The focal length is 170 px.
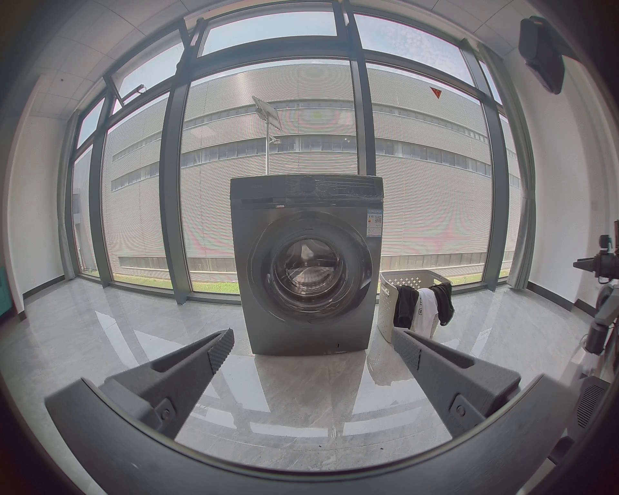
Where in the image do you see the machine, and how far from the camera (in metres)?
(308, 265), 0.670 metres

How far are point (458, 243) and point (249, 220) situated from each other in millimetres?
1660

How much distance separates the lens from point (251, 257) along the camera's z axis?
63.3cm

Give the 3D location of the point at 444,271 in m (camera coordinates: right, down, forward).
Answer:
(1.208, 0.214, 1.233)

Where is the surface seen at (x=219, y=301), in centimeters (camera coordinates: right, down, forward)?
(-72.8, 44.8, 124.3)

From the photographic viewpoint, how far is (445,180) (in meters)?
1.074

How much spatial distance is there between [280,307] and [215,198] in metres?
0.986

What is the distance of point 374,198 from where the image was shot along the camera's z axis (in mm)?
601

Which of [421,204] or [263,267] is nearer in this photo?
[263,267]

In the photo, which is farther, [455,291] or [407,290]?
[455,291]

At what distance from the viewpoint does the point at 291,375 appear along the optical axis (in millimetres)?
648

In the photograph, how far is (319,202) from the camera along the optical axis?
60.0 centimetres

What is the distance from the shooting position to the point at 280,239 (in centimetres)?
63.4

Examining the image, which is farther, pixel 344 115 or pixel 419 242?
pixel 419 242

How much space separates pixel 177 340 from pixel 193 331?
0.122 metres

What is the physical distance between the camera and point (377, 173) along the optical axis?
1.072 metres

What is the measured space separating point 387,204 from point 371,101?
735 millimetres

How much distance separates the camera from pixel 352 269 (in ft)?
2.200
